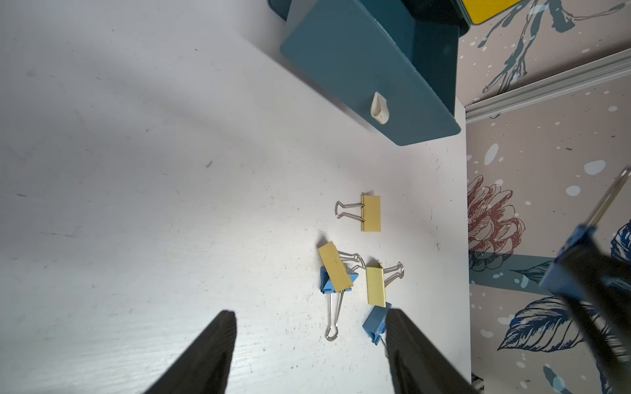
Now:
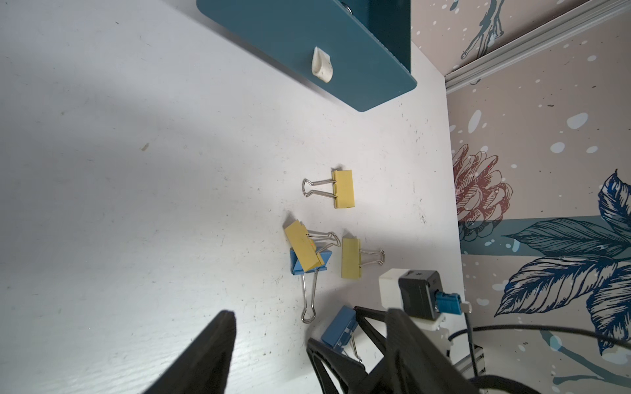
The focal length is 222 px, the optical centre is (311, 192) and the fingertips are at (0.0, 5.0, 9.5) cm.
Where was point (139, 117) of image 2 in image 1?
[207, 137]
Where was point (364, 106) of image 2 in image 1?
[405, 142]
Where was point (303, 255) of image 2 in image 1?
[336, 276]
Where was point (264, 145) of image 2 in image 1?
[306, 167]
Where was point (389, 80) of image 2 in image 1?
[436, 125]
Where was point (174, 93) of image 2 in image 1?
[238, 117]
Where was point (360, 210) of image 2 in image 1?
[383, 234]
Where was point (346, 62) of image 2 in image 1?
[400, 107]
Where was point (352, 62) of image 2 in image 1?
[406, 108]
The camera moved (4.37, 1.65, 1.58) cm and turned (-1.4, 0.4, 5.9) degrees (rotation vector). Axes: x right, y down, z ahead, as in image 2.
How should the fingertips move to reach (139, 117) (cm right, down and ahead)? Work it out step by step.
In image 1: (207, 137)
Lens distortion: small
Corrected for the turn = (207, 137) rotated by (1.4, -0.4, -5.9) degrees = (199, 142)
Disparity in x = 199 - 139 = 60 px
Pixels from centre = 199 - 311 = -112 px
Depth = (focal length · move right - pixels from centre · move ahead) / disparity = (222 · 4.37 - (-112) · 1.58) / 60 = (970.14 - (-176.96)) / 60 = 1147.1 / 60 = 19.1 cm
Right of the camera ≈ -14.9 cm
Down from the camera ≈ -6.1 cm
From the fingertips = (right, down, depth) - fingertips = (-14.9, -6.1, 19.1) - (0.0, 5.0, 9.5) = (-14.9, -11.1, 9.6) cm
If I closed now, would that point be between the fingertips? no
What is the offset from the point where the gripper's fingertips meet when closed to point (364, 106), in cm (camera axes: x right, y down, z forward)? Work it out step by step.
In image 1: (405, 142)
Lens distortion: small
Corrected for the turn = (405, 142) rotated by (1.4, -0.4, -5.9) degrees = (398, 127)
Disparity in x = 398 - 364 = 34 px
Pixels from centre = 398 - 311 = 87 px
Depth = (focal length · move right - pixels from centre · move ahead) / disparity = (222 · 4.37 - 87 · 1.58) / 34 = (970.14 - 137.46) / 34 = 832.68 / 34 = 24.5 cm
Right of the camera ≈ 5.9 cm
Down from the camera ≈ -8.9 cm
From the fingertips = (right, down, depth) - fingertips = (5.9, -8.9, 24.5) - (0.0, 5.0, 9.5) = (5.9, -13.9, 15.0) cm
If I closed now, would that point be between the fingertips? no
